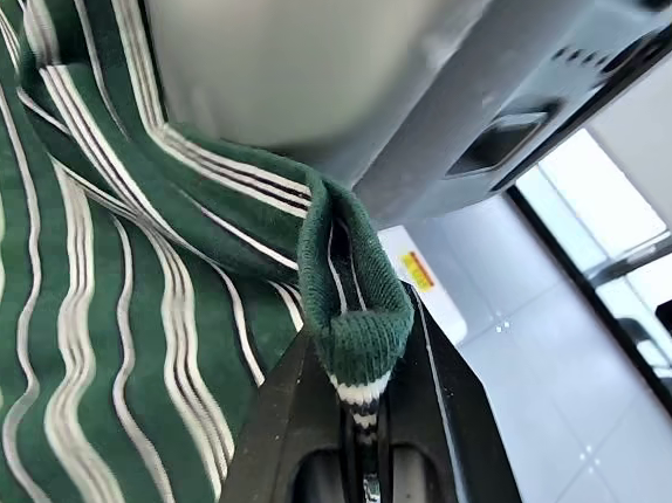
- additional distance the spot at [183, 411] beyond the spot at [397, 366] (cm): 3.5
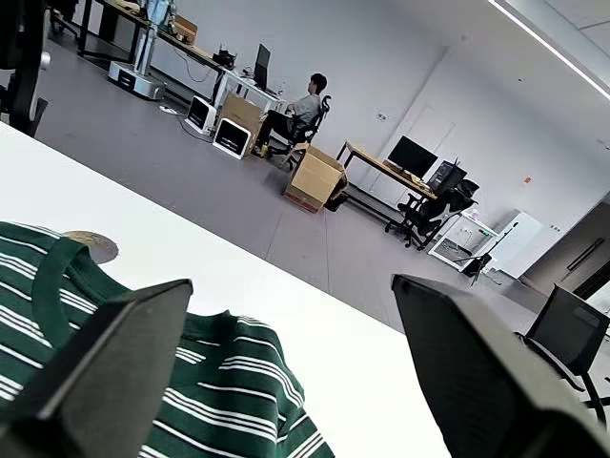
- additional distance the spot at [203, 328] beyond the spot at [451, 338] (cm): 19.7
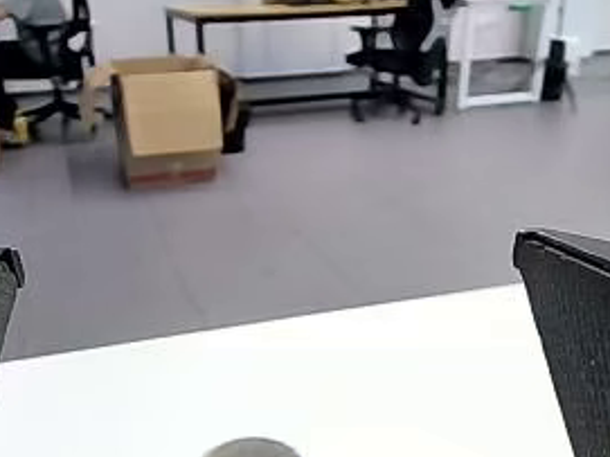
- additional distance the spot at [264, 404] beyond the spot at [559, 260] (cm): 30.0
